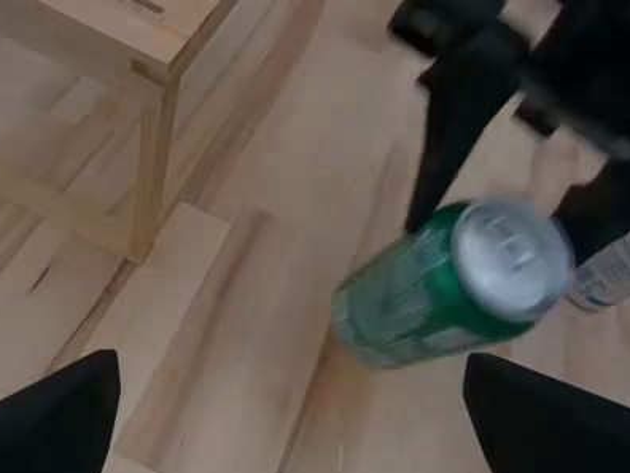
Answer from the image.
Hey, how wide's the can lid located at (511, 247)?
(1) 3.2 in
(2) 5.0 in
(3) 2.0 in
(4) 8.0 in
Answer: 3
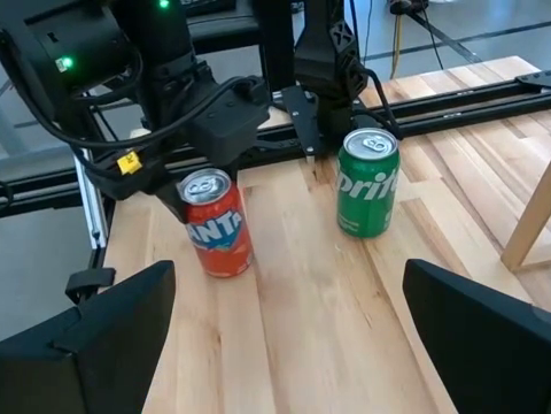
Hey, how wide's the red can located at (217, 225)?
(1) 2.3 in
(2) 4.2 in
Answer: 1
